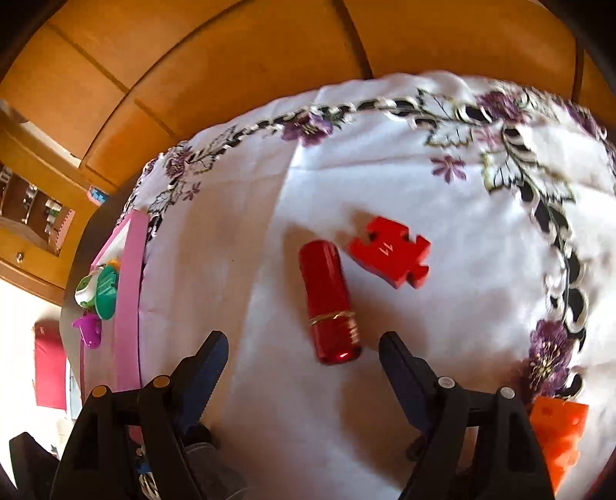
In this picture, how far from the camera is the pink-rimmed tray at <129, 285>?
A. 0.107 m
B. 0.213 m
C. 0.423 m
B
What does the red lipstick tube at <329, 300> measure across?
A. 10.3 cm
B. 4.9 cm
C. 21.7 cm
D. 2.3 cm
D
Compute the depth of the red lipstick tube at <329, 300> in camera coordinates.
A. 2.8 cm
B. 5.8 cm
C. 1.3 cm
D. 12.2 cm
D
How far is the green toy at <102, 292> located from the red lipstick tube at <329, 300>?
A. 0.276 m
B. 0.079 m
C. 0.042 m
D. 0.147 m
A
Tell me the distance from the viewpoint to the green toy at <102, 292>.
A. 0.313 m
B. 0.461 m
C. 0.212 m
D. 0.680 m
C
